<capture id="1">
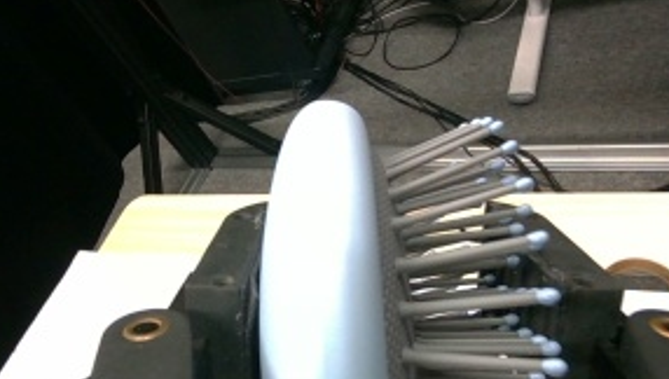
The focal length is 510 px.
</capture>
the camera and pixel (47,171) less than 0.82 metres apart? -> No
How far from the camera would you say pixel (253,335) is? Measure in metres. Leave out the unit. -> 0.08
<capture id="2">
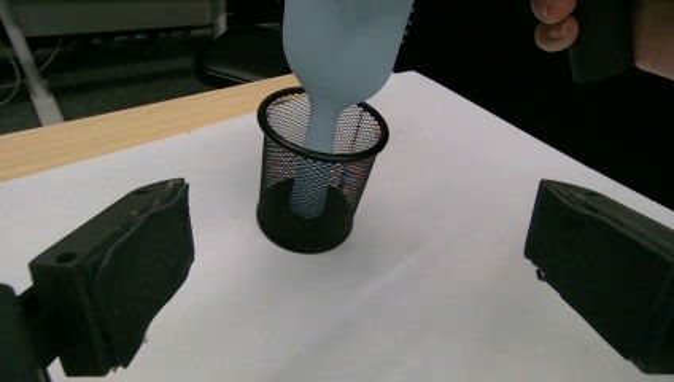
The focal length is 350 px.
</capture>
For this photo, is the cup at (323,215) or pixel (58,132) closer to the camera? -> cup at (323,215)
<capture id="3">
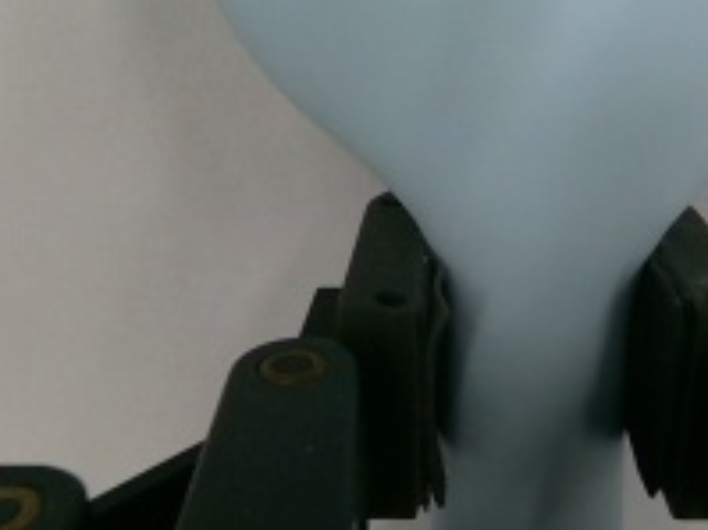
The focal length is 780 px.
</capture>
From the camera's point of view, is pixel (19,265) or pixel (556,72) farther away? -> pixel (19,265)
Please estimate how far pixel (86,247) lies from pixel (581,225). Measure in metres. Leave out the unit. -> 0.07
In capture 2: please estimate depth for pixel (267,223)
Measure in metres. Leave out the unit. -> 0.27
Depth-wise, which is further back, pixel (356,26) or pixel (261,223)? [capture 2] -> pixel (261,223)
